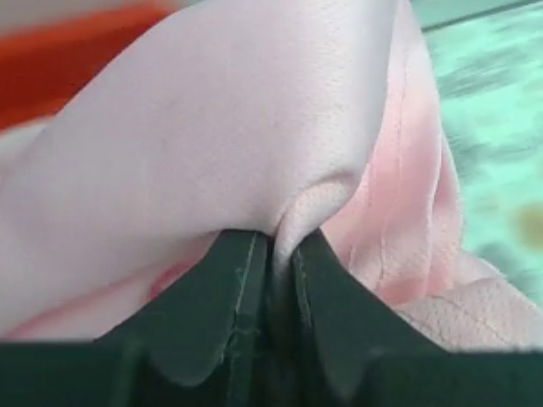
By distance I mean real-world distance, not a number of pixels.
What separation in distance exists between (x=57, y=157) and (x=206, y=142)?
0.034 metres

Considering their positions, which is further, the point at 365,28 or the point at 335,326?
the point at 365,28

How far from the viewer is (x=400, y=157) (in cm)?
14.9

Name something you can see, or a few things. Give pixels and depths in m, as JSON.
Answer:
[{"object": "pink t-shirt", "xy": [207, 155], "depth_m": 0.129}]

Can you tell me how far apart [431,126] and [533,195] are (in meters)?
0.419

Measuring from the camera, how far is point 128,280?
14.2cm

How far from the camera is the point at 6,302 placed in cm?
15.4

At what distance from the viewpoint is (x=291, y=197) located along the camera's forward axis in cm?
12.0

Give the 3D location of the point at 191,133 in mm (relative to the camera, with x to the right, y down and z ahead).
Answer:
(-15, -13, 131)

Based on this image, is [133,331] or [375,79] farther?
[375,79]

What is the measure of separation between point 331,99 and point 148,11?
0.325 m

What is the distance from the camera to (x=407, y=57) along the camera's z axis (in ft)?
0.490

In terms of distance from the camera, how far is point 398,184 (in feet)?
0.490

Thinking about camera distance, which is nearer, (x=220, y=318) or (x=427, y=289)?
(x=220, y=318)

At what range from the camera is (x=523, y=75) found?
1.861 feet

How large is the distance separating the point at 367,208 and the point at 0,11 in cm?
32.6

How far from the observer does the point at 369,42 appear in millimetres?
135

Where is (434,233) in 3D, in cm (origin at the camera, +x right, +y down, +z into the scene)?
(3.5, 0.6, 15.5)
